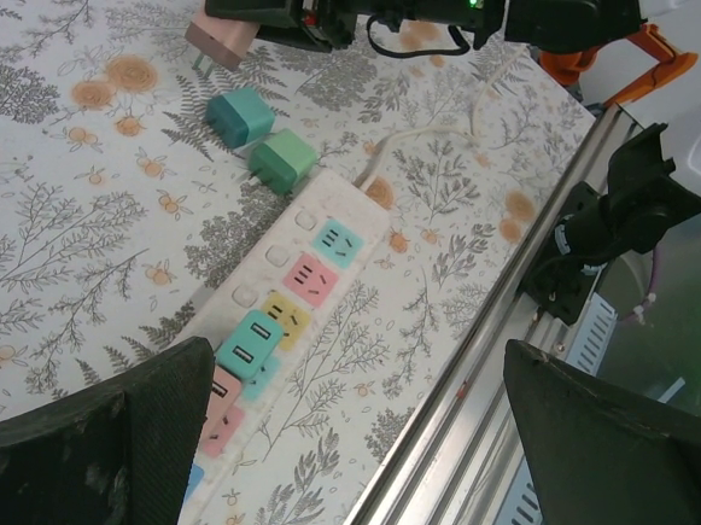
Query: Toward which side of the picture must the green plug near (284,161) be pushed to come into line with the gripper?
Options: right | left
Result: right
Query: If the gripper were moved 10 cm forward, would its fingertips stop short of the white power strip?
Options: Yes | No
Result: Yes
Query: Picture the camera frozen in place: which way must the pink two-port USB plug near (221,41) move to reach the horizontal centre of the image?
Options: right | left
Result: right
